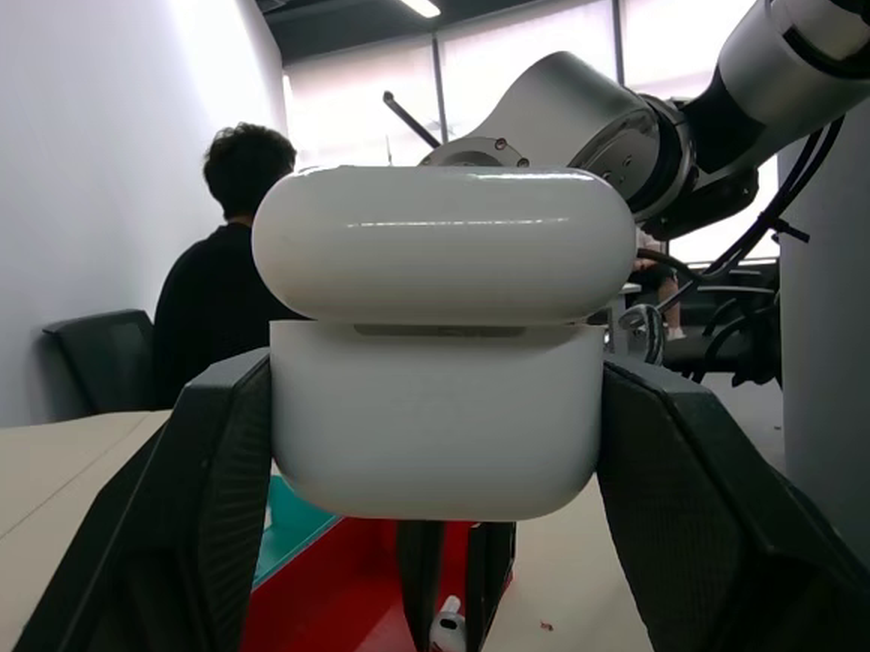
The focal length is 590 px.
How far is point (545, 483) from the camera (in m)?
0.083
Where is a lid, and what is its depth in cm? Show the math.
Pixel: (443, 245)
Opposite edges: (252, 246), (633, 246)
Apparent size = 633 - 252 = 381 px
Real size ≈ 5.3 cm
Distance = focal length * real size / apparent size = 590 * 5.3 / 381 = 8.2 cm
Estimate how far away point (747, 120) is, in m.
0.273
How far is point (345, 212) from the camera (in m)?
0.079
